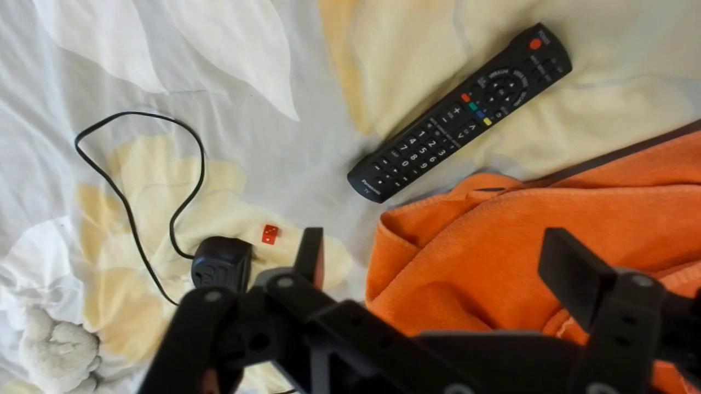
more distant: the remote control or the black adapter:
The black adapter.
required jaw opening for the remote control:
2 inches.
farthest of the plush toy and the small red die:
The plush toy.
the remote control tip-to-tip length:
8 inches.
